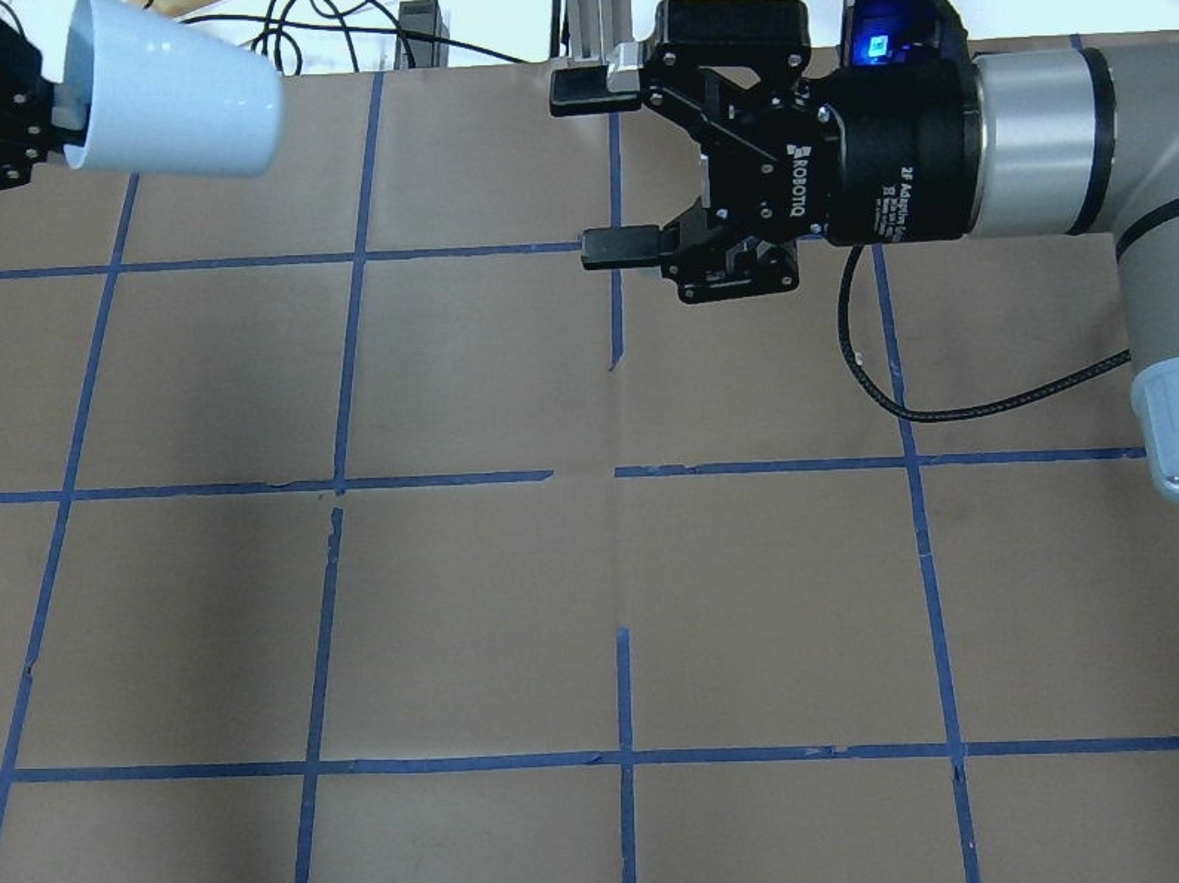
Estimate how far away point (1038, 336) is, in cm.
91.3
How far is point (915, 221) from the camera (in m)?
0.434
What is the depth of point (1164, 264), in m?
0.395
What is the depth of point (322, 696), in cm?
81.8
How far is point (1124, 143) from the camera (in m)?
0.404
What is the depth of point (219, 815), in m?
0.781
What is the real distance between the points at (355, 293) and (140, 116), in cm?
53.8
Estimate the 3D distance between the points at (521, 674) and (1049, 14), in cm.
96.1
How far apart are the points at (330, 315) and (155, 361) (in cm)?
16.5
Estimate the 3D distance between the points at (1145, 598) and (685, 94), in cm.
61.5
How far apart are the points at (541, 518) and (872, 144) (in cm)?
50.7
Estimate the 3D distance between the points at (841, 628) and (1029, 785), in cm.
17.5
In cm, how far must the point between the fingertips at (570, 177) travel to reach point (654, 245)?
5.6
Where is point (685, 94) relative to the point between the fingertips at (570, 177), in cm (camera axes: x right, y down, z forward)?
4.7, -1.7, -5.4
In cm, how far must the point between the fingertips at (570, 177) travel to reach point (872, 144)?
13.3
